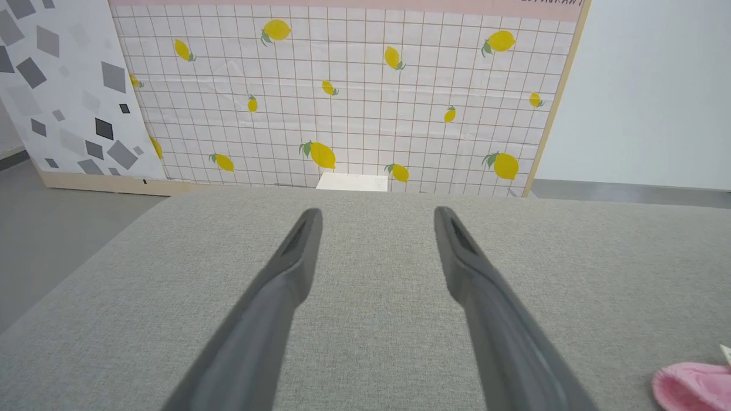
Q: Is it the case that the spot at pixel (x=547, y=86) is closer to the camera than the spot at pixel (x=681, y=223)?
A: No
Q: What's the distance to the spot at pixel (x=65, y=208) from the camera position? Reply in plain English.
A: Around 101.5 cm.
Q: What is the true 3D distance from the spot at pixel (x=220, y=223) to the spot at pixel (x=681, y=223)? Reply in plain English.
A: Just about 63.2 cm.
